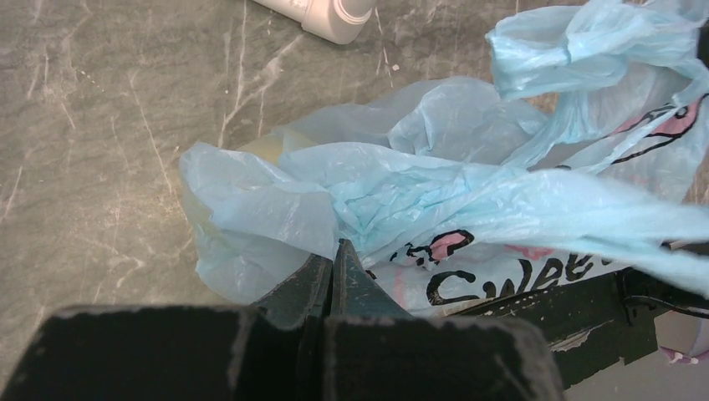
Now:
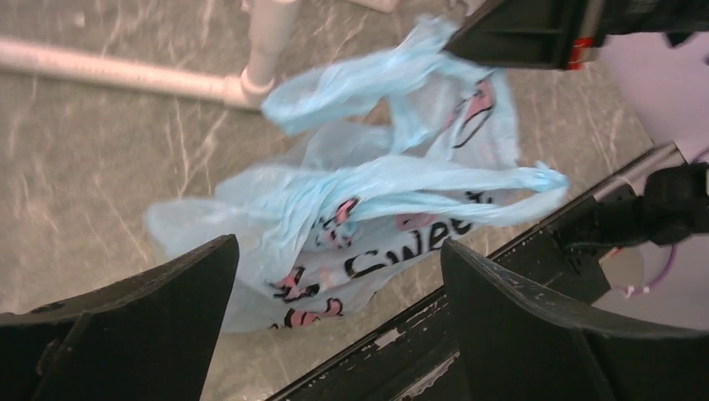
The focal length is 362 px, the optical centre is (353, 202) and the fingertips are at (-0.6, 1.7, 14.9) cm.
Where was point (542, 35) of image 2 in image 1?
out of view
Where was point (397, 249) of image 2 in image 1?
[499, 281]
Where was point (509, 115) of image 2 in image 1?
[694, 155]
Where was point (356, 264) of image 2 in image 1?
[444, 288]
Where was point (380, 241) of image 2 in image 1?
[479, 260]
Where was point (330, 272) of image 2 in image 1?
[407, 288]
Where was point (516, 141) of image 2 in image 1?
[686, 191]
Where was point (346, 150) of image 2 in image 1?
[472, 122]
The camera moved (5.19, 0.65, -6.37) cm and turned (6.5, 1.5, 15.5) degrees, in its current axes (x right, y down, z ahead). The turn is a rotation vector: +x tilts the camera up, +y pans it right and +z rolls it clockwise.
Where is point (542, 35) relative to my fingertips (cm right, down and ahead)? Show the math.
In image 1: out of view, so can't triangulate
Estimated depth ≈ 24.7 cm
Right of the camera ≈ 13.0 cm
Down from the camera ≈ -11.6 cm
Offset = (right, down, depth) - fingertips = (13.0, -11.6, 24.7) - (-0.6, 1.7, 14.9) = (13.6, -13.3, 9.8) cm
Between the fingers? no
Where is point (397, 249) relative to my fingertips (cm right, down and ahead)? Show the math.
In image 1: (499, 281)
Lens distortion: small
Corrected for the turn = (499, 281) rotated by (-6.5, -1.5, -15.5) degrees = (513, 282)
Shift in x = 513 - 397 = 116 px
Pixels from centre = 513 - 353 = 160 px
Depth = (focal length × move right - pixels from centre × move ahead) / shift = (362 × 5.19 - 160 × (-6.37)) / 116 = (1878.78 - (-1019.2)) / 116 = 2897.98 / 116 = 25.0 cm
Right of the camera = (x - centre x) × depth / focal length = (397 - 353) × 25.0 / 362 = 3.0 cm
Down from the camera = (y - centre y) × depth / focal length = (249 - 202) × 25.0 / 362 = 3.2 cm
Offset = (right, down, depth) - fingertips = (3.0, 3.2, 25.0) - (-0.6, 1.7, 14.9) = (3.6, 1.5, 10.1) cm
Between the fingers? no
